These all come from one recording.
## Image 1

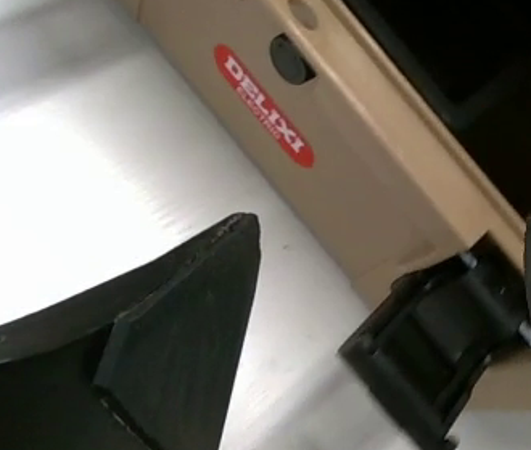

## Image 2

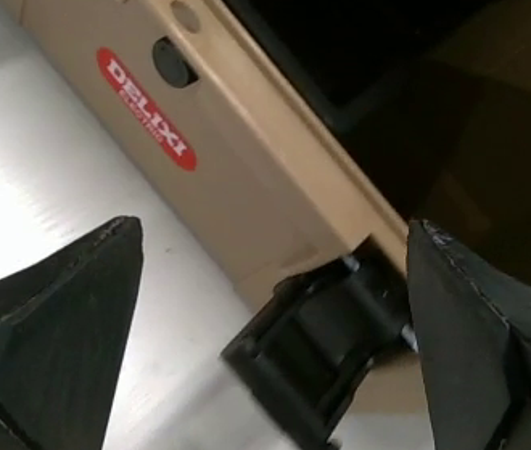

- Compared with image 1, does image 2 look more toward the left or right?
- Right
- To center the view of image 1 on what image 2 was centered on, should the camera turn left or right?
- Right
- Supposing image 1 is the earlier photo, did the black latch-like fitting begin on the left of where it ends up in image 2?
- No
